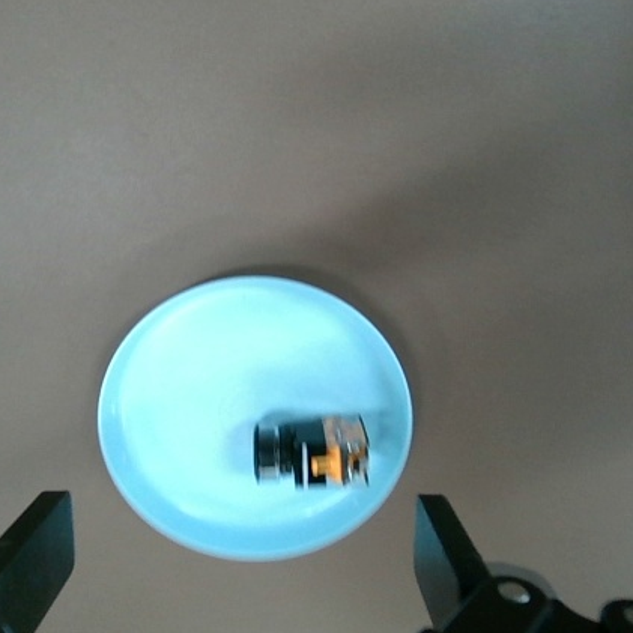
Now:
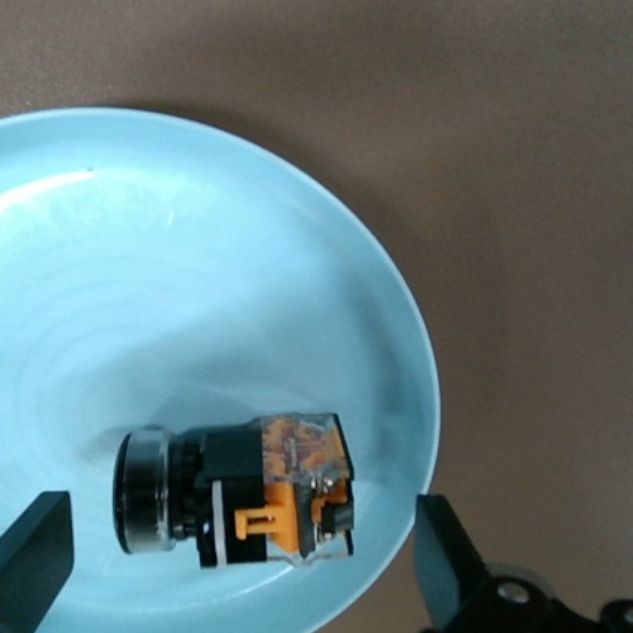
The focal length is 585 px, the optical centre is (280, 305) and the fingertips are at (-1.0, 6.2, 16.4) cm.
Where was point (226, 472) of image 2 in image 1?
[308, 440]
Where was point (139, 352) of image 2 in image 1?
[260, 384]
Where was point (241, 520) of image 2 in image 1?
[315, 463]
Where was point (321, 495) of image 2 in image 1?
[353, 454]
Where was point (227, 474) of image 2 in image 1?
[308, 440]
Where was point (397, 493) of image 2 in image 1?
[391, 456]
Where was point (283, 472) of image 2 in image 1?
[335, 442]
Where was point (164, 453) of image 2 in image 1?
[277, 432]
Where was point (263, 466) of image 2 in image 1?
[325, 439]
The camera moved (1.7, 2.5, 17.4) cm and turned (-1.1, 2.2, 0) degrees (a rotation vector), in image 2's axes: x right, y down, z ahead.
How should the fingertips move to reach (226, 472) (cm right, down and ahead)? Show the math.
Match in image 1: (308, 440)
Lens distortion: small
With the camera's turn undone = (308, 440) rotated by (1.1, -2.2, 0) degrees = (285, 428)
Parallax in x = 285 − 226 = 59 px
Pixels from centre = 285 − 280 = 5 px
Depth = (focal length × move right − pixels from centre × move ahead) ÷ parallax = (585 × 1.7 − 5 × 17.4) ÷ 59 = (994.5 − 87) ÷ 59 = 907.5 ÷ 59 = 15.4 cm
Right of the camera = (x − centre x) × depth ÷ focal length = (226 − 280) × 15.4 ÷ 585 = -1.4 cm
Down from the camera = (y − centre y) × depth ÷ focal length = (472 − 305) × 15.4 ÷ 585 = 4.4 cm
Offset = (right, down, depth) − fingertips = (-1.4, 4.4, 15.4) − (-1.0, 6.2, 16.4) = (-0.4, -1.8, -1.0) cm
Is that point where the fingertips would close? no
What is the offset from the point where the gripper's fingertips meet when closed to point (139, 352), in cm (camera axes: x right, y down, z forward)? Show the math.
Match in image 1: (260, 384)
Lens distortion: small
With the camera's turn undone = (260, 384) rotated by (1.1, -2.2, 0) degrees = (238, 373)
Parallax in x = 238 − 139 = 99 px
Pixels from centre = 238 − 280 = -42 px
Depth = (focal length × move right − pixels from centre × move ahead) ÷ parallax = (585 × 1.7 − (-42) × 17.4) ÷ 99 = (994.5 − (-730.8)) ÷ 99 = 1725.3 ÷ 99 = 17.4 cm
Right of the camera = (x − centre x) × depth ÷ focal length = (139 − 280) × 17.4 ÷ 585 = -4.2 cm
Down from the camera = (y − centre y) × depth ÷ focal length = (352 − 305) × 17.4 ÷ 585 = 1.4 cm
Offset = (right, down, depth) − fingertips = (-4.2, 1.4, 17.4) − (-1.0, 6.2, 16.4) = (-3.2, -4.8, 1.0) cm
Is that point where the fingertips would close? no
